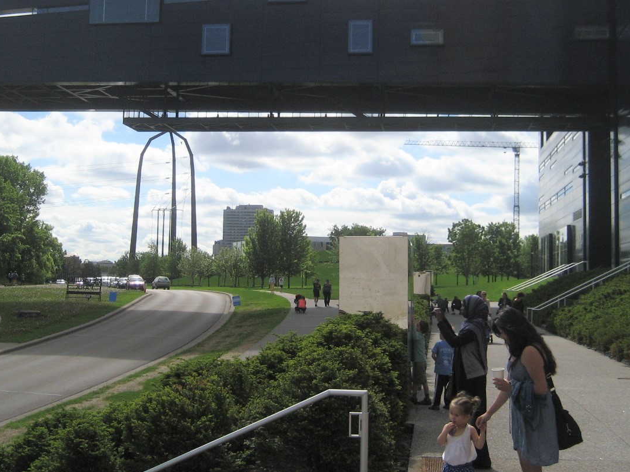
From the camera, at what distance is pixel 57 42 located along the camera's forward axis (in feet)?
112

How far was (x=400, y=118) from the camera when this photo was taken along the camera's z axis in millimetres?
35971

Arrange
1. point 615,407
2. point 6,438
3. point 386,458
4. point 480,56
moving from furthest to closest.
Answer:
point 480,56 → point 6,438 → point 615,407 → point 386,458

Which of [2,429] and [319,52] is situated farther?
[319,52]

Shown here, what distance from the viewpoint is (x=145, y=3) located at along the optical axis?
33867 millimetres

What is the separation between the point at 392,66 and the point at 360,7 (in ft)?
9.36

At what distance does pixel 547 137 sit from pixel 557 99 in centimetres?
2123

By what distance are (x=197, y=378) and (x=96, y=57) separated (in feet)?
89.9

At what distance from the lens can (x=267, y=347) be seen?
37.5 feet

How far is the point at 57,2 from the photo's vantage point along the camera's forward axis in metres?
34.7

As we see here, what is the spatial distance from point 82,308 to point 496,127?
975 inches

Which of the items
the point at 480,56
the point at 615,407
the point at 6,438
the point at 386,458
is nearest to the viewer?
the point at 386,458

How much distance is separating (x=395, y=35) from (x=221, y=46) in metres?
7.12

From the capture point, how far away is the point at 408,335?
1352 cm

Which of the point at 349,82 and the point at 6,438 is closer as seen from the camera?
the point at 6,438

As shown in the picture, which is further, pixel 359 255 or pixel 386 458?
pixel 359 255

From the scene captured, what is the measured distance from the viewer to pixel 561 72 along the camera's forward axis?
3221cm

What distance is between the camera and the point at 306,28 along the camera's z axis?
32.8m

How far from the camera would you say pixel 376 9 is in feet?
107

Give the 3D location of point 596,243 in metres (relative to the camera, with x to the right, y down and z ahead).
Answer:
(13.34, 0.31, 39.01)

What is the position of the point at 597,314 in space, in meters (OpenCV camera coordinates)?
(8.63, 2.38, 25.30)

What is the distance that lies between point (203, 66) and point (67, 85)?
20.7 ft

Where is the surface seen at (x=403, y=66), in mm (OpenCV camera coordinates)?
(3550, -6786, 32263)
